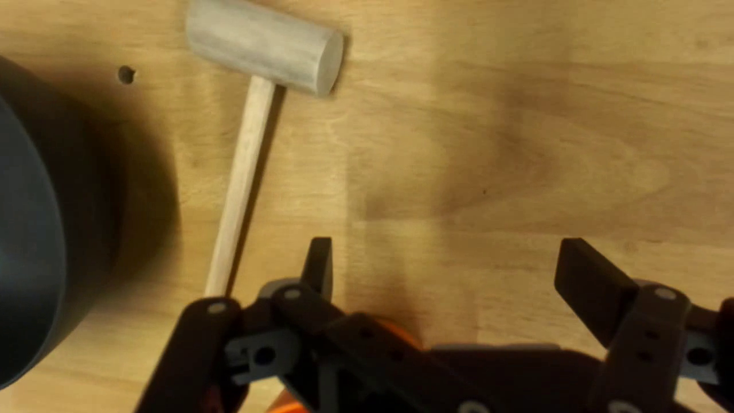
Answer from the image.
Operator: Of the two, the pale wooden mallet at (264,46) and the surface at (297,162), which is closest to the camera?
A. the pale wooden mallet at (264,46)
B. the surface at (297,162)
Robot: A
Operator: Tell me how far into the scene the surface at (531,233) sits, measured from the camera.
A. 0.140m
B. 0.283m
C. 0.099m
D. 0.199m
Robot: D
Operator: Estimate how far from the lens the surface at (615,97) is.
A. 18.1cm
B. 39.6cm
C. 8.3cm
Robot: A
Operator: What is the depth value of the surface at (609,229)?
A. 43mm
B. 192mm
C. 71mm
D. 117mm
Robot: B
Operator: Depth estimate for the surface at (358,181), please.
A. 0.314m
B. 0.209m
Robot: B
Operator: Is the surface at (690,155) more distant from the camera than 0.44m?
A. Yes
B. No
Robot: B
